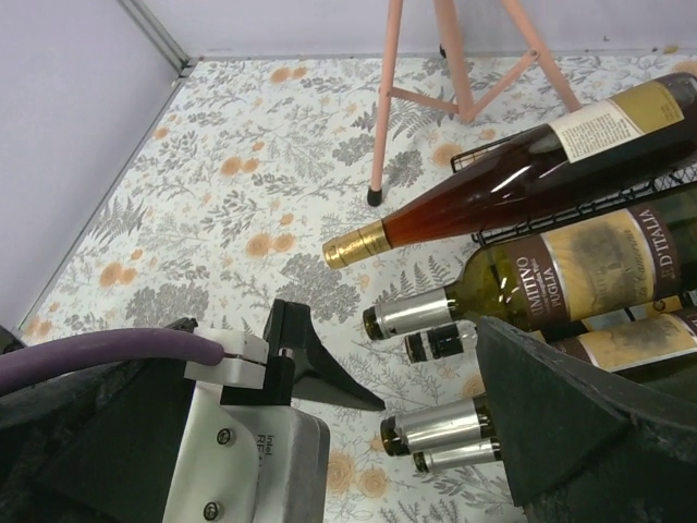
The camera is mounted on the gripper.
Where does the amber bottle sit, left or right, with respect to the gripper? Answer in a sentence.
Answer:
The amber bottle is positioned to the gripper's right.
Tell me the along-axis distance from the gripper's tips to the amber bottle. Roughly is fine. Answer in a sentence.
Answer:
In the pointing direction, the distance still to close between the jaws and the amber bottle is 22 centimetres.
